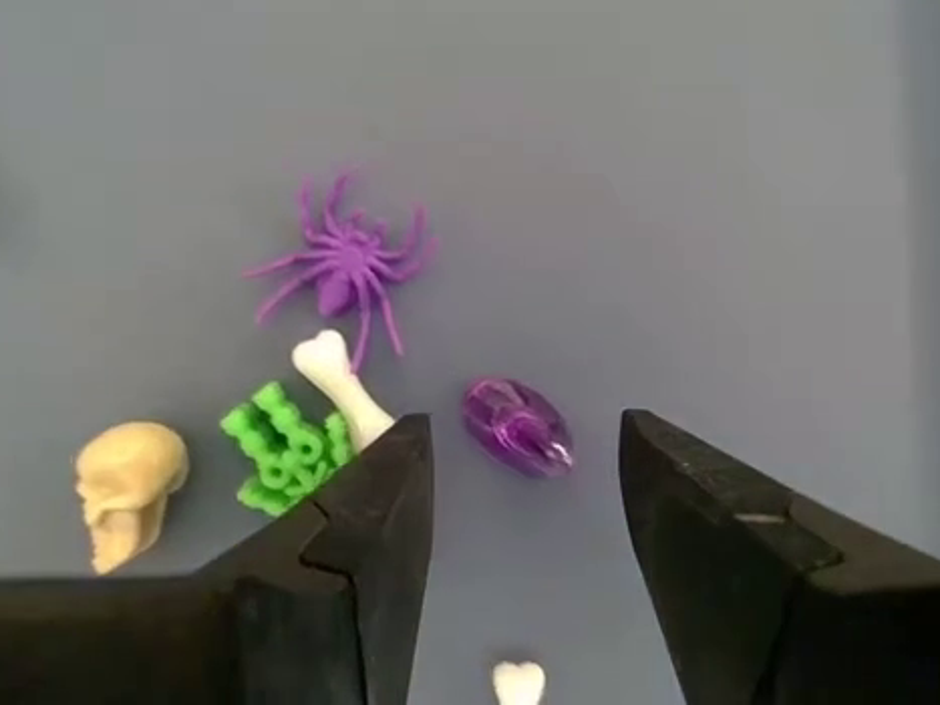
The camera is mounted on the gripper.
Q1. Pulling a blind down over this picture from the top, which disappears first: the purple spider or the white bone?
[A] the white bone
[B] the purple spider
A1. B

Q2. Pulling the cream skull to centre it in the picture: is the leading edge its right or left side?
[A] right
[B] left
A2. A

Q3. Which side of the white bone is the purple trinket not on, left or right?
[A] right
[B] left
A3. B

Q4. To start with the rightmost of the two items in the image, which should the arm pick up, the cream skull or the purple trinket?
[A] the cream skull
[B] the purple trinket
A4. B

